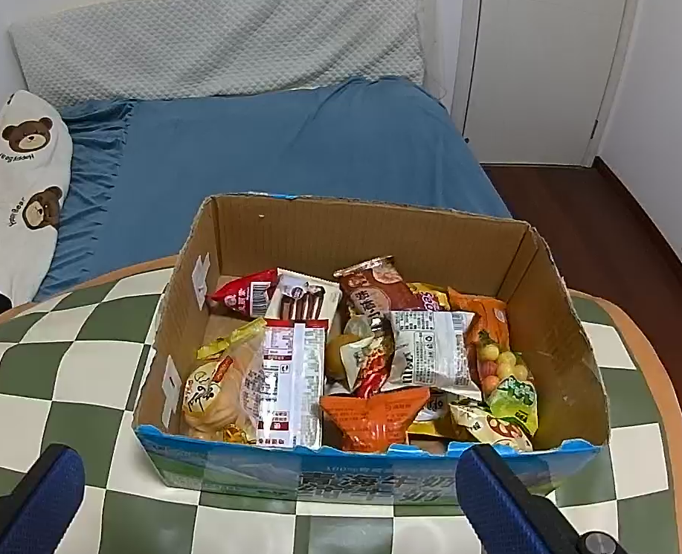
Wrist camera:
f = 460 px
depth check: the white packet located at column 433, row 356 vs the blue sheet located at column 288, row 152, which is farther
blue sheet
depth check: the orange packet located at column 373, row 416 vs the open cardboard box located at column 191, row 323, which is farther
open cardboard box
Figure out whether the spot at pixel column 637, row 153 or the bread packet located at column 217, row 393 is nearer the camera.
bread packet located at column 217, row 393
